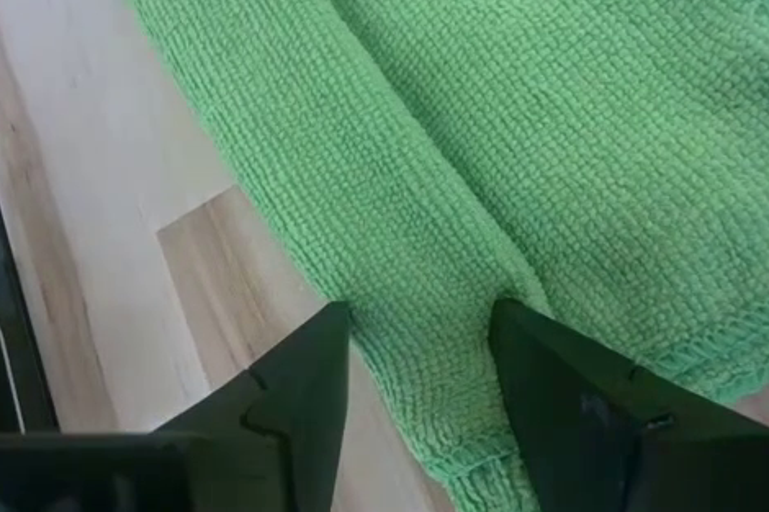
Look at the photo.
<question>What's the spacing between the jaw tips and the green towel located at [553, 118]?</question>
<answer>About 5.0 centimeters.</answer>
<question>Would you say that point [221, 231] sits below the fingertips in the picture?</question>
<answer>No.</answer>
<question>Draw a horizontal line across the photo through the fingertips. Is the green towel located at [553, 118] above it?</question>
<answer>Yes.</answer>
